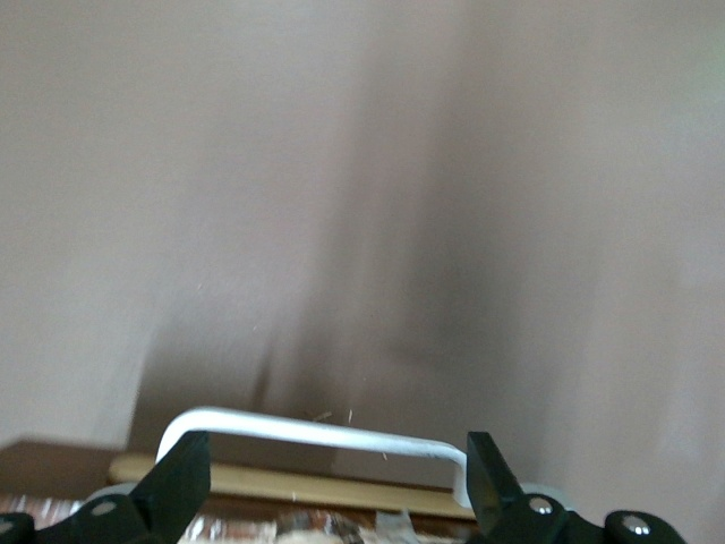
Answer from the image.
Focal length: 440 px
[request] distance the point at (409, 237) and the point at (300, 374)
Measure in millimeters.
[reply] 156 mm
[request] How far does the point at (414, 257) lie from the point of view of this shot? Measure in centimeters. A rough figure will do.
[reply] 40 cm
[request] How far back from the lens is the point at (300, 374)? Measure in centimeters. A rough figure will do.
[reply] 38 cm
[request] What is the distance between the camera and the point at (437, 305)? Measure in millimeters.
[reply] 404 mm
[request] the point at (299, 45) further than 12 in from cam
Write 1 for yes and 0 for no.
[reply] 1
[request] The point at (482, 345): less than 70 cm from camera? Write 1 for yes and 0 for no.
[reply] 1
